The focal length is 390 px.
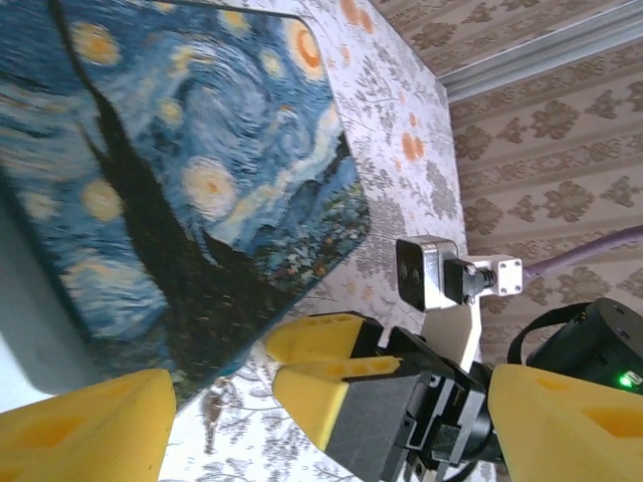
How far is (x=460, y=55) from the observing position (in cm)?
68.0

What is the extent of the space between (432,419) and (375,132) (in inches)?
12.76

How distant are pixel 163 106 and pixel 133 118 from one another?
1.3 cm

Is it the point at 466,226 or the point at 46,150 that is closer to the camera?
the point at 46,150

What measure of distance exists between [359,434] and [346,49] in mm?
373

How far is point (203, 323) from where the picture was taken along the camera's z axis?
0.133 metres

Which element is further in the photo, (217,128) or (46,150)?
(217,128)

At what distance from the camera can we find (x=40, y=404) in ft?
0.241

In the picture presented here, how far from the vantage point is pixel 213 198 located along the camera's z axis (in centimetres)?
14.5

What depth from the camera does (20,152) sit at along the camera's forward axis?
0.322 feet

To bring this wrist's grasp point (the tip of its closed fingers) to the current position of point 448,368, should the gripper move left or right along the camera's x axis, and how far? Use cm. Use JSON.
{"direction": "right", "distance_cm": 6.2}

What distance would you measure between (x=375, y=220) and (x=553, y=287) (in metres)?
0.404

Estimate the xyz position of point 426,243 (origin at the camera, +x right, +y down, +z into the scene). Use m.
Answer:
(0.058, 0.001, 0.223)

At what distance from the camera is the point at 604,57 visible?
0.618 metres

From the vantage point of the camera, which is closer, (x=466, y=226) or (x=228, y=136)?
(x=228, y=136)

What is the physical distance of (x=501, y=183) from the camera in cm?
69.5

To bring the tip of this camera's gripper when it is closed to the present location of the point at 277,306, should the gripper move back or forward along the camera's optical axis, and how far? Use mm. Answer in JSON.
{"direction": "forward", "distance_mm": 69}

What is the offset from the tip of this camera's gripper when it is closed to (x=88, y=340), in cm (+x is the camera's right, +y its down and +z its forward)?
(-6.4, -0.8, 0.9)

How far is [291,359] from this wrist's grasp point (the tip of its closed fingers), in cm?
16.5

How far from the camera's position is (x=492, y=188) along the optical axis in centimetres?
70.4

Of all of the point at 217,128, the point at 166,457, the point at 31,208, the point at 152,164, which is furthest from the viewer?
the point at 166,457

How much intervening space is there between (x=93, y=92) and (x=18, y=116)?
22mm

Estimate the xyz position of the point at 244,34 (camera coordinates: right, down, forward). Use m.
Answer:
(-0.035, -0.090, 0.169)

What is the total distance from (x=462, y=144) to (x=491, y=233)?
180 millimetres

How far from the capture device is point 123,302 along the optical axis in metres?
0.112

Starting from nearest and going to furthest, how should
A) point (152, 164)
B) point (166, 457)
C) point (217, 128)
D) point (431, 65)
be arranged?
1. point (152, 164)
2. point (217, 128)
3. point (166, 457)
4. point (431, 65)

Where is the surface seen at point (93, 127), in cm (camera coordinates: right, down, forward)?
(-6.8, -3.4, 11.3)
